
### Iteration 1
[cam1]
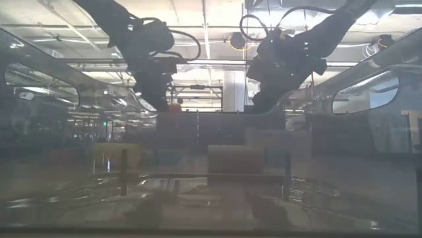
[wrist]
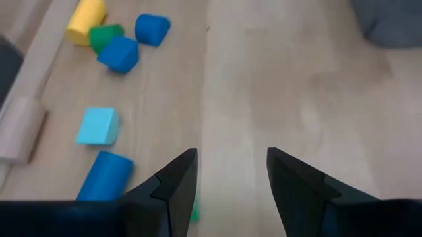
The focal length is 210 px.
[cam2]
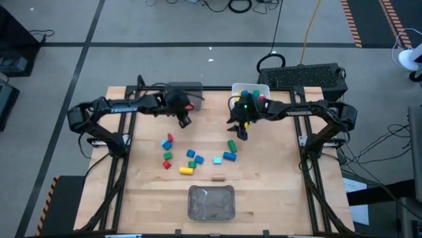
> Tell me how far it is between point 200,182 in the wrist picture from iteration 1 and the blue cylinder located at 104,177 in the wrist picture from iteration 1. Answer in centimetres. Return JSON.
{"answer_cm": 7.6}

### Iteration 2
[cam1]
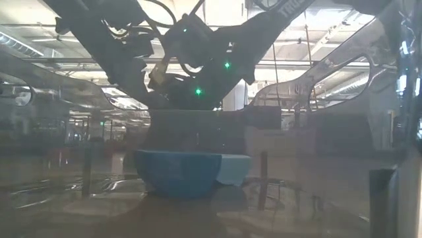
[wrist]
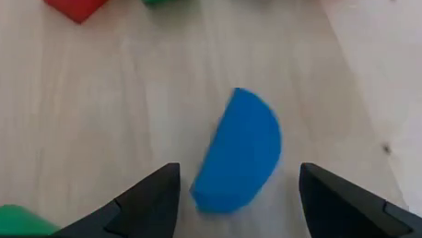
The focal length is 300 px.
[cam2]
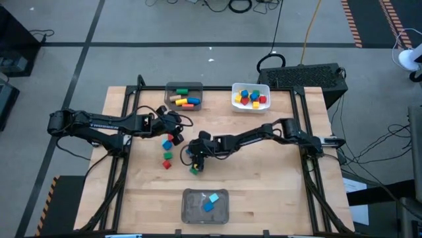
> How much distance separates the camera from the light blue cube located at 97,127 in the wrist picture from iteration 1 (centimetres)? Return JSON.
{"answer_cm": 19.7}
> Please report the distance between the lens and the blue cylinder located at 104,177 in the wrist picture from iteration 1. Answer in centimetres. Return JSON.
{"answer_cm": 16.6}
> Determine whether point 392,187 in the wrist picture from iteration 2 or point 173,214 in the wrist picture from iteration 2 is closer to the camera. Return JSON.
{"answer": "point 173,214 in the wrist picture from iteration 2"}
